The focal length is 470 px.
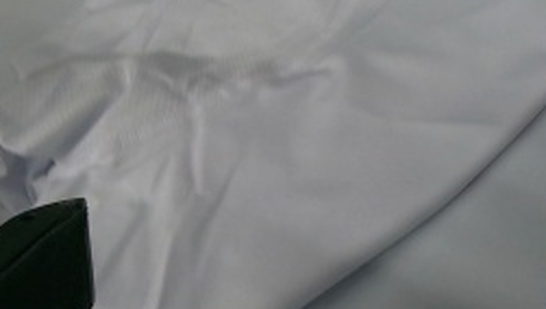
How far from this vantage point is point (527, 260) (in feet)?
0.457

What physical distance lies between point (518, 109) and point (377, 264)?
73mm

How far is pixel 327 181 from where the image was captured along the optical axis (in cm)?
18.2

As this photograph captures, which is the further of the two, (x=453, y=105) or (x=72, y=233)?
(x=453, y=105)

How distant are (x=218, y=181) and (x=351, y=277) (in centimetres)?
6.8

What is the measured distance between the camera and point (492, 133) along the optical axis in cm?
16.4

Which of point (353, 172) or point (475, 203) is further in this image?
point (353, 172)

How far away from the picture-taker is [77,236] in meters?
0.080

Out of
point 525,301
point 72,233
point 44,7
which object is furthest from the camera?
point 44,7

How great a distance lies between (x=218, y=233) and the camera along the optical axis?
18.4 cm

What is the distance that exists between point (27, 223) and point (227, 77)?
166 millimetres

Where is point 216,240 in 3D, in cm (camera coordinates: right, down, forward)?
(-2.2, 3.3, 18.3)

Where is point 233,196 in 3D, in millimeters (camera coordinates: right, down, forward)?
(-16, 17, 193)

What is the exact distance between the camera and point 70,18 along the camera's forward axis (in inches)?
13.26

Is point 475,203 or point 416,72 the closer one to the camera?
point 475,203

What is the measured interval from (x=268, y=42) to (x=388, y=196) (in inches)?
4.21

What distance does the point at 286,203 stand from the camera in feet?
0.606

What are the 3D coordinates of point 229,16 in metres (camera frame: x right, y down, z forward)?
(-0.023, -0.075, 0.260)

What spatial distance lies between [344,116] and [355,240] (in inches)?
2.14

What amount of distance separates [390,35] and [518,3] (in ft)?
0.165

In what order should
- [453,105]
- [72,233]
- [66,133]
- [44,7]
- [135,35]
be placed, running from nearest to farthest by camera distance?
[72,233] < [453,105] < [66,133] < [135,35] < [44,7]

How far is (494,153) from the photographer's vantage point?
0.160m

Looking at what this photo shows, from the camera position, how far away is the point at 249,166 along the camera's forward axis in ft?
0.655
